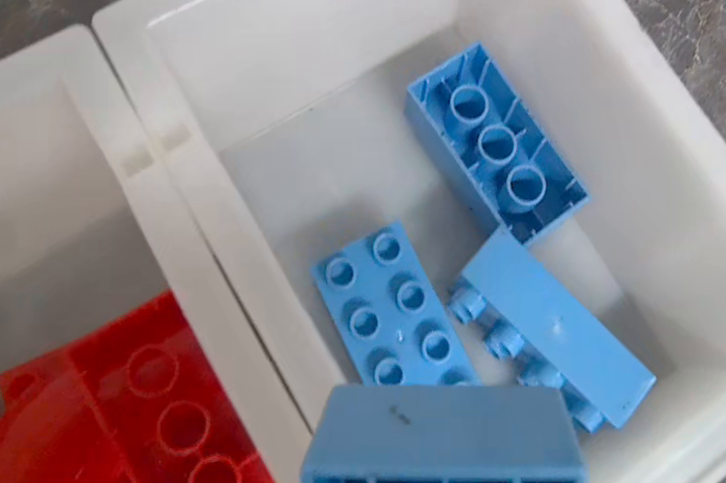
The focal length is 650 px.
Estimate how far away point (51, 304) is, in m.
0.207
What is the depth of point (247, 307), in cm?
14.0
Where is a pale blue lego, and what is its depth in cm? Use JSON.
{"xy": [511, 297], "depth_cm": 19.2}
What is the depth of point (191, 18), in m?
0.159
